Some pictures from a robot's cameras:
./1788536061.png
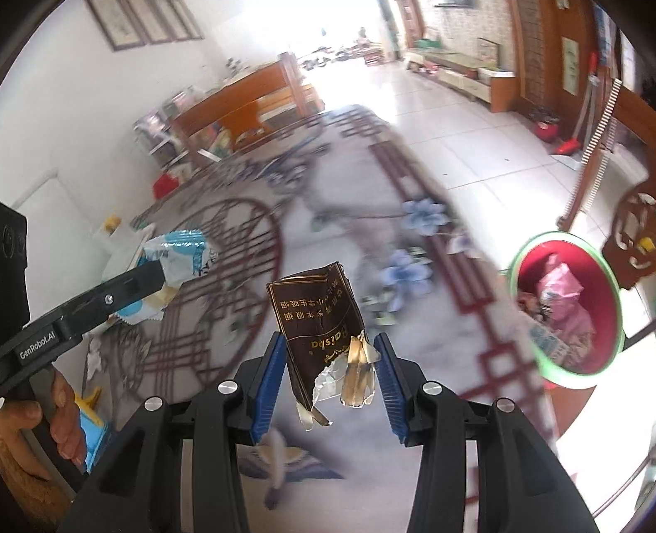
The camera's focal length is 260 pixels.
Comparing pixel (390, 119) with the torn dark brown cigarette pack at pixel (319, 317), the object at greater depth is pixel (390, 119).
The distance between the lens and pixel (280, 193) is 44 centimetres.
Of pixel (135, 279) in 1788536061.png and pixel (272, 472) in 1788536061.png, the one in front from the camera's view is pixel (135, 279) in 1788536061.png.
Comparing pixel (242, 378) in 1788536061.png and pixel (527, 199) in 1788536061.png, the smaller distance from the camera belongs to pixel (242, 378) in 1788536061.png.
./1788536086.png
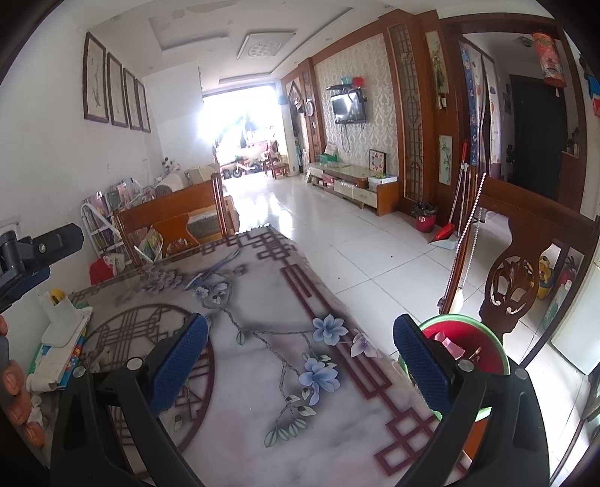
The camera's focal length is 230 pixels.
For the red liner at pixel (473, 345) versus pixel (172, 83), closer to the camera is the red liner at pixel (473, 345).
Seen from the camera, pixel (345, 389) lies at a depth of 26 centimetres.
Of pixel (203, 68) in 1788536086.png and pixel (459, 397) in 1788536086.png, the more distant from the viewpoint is pixel (203, 68) in 1788536086.png.
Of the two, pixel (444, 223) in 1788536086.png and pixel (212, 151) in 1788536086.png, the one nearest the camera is pixel (444, 223) in 1788536086.png.
